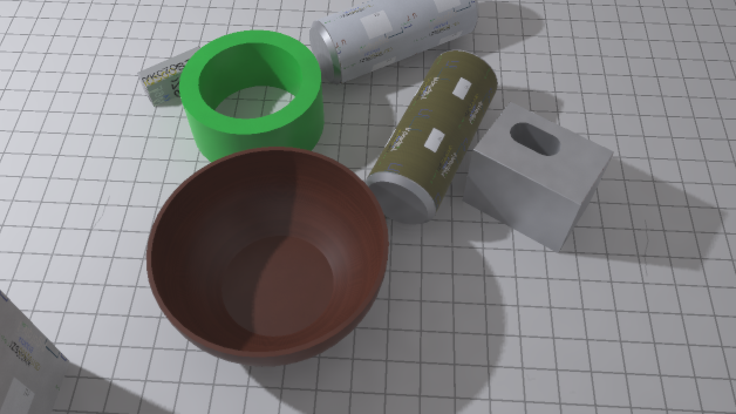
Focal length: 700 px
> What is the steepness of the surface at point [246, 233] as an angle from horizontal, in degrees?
36°
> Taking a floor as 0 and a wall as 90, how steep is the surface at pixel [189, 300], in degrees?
50°
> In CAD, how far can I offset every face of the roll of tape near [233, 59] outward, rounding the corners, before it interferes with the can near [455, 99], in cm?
5.8 cm
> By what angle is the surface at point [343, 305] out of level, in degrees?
41°
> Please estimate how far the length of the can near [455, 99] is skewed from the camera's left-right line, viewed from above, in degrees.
65°
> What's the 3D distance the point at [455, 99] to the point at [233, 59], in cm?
17.6 cm
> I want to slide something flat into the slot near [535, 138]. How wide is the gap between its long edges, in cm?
1.9 cm
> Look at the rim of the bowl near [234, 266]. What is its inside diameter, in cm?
14.0 cm
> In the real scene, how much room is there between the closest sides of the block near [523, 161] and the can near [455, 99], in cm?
0.9 cm
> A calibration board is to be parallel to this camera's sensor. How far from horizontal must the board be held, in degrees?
33°
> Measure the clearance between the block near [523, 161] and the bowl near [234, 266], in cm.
7.4 cm
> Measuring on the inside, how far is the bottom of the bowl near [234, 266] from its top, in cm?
5.6 cm
